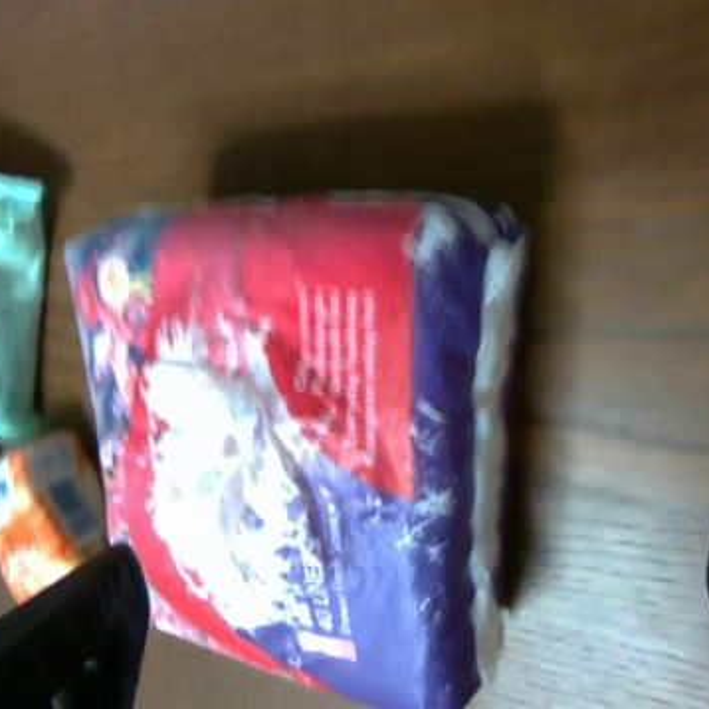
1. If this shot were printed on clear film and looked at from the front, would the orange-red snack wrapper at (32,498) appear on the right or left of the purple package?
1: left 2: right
1
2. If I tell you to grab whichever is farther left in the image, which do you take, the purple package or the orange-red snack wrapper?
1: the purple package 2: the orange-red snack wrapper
2
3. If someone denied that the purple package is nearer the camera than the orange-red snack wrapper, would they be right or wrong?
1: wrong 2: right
1
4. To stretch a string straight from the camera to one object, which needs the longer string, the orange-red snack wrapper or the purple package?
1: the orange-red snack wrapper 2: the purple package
1
